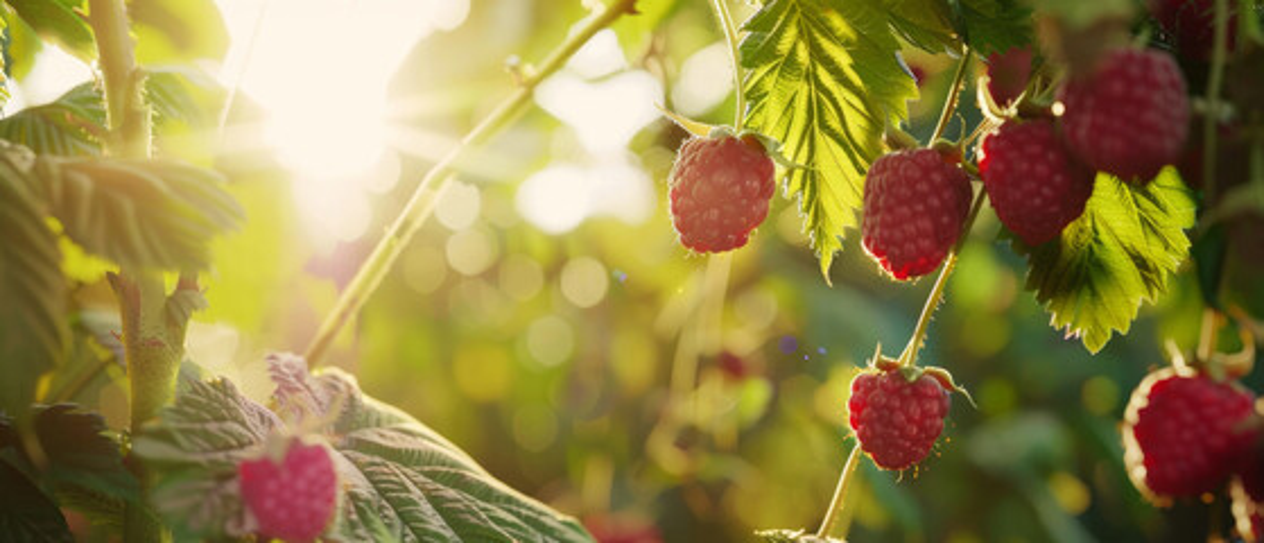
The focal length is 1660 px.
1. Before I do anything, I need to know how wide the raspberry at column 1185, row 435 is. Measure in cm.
2.0 cm
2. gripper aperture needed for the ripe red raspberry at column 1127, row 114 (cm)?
1.9 cm
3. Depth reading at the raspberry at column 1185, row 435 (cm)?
25.9 cm
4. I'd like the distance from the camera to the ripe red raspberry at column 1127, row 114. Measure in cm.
23.3 cm
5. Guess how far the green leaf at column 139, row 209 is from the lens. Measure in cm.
25.3 cm
